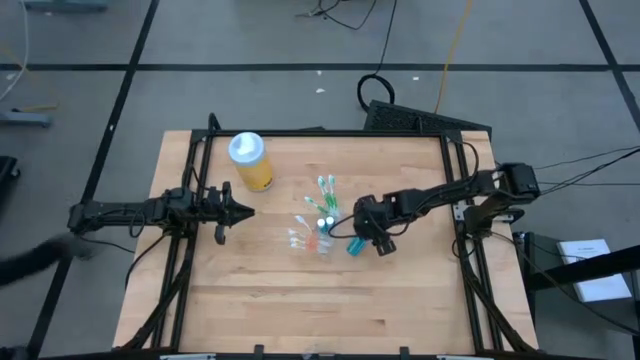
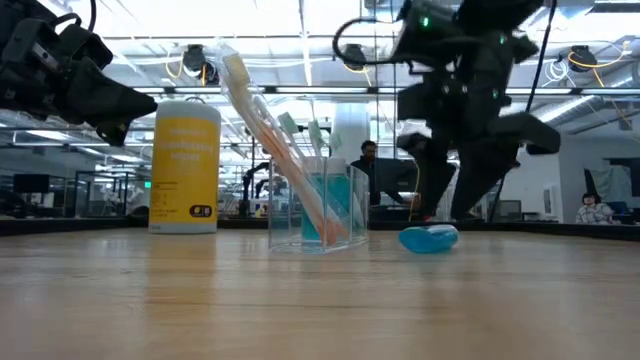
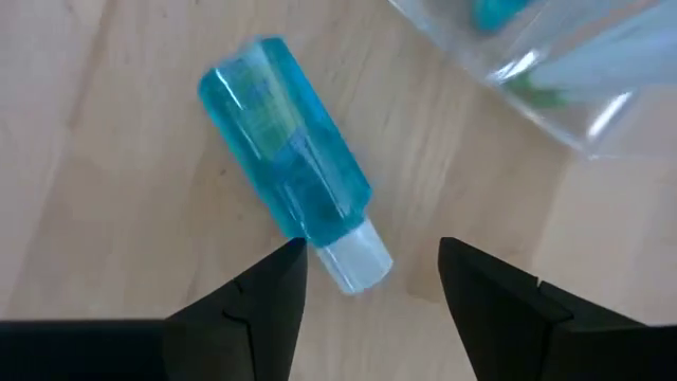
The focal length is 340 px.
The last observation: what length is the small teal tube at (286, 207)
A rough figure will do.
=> 10 centimeters
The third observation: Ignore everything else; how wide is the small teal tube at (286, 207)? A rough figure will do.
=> 4 centimeters
